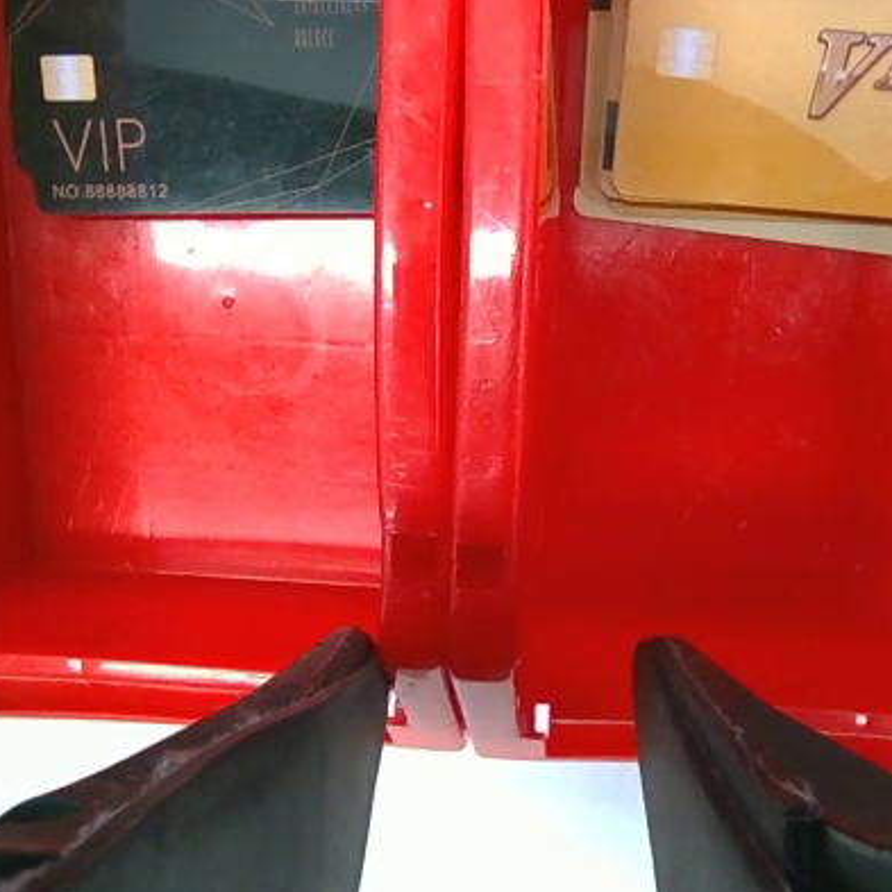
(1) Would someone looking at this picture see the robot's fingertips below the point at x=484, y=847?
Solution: no
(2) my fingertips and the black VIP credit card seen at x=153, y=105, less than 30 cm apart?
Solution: yes
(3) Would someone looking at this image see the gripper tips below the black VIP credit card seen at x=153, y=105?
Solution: yes
